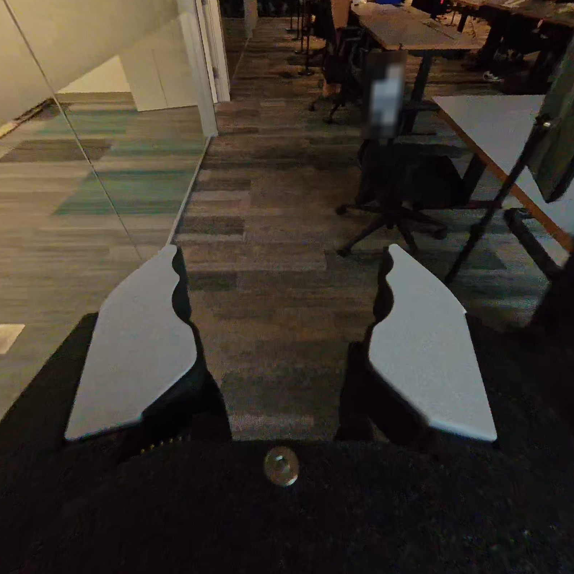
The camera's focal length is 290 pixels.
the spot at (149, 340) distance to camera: 7.8 cm
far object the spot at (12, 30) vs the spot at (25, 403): the spot at (12, 30)
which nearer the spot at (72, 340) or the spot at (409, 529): the spot at (409, 529)
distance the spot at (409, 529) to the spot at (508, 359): 5.1 cm
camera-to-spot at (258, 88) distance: 364.4 cm
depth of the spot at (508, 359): 7.5 cm
